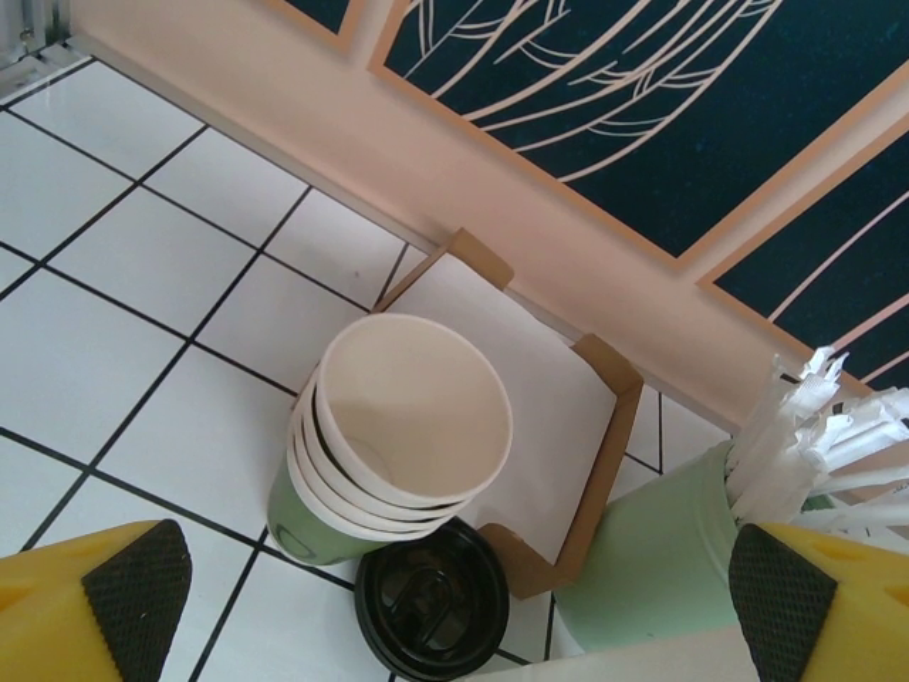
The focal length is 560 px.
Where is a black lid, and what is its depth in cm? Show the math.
Location: (431, 597)
Endpoints: (364, 635), (505, 578)
Size in the image = sqrt((505 - 364)^2 + (635 - 578)^2) = 152 px
Actual size ≈ 9.0 cm
Distance from the camera = focal length * actual size / size in the image = 560 * 9.0 / 152 = 33.2 cm
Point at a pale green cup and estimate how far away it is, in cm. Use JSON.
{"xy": [668, 554], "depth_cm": 31.6}
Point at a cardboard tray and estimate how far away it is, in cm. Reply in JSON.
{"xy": [568, 412], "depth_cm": 45.6}
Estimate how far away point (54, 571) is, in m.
0.07
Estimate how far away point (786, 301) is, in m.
0.52
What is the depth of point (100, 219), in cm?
38.5
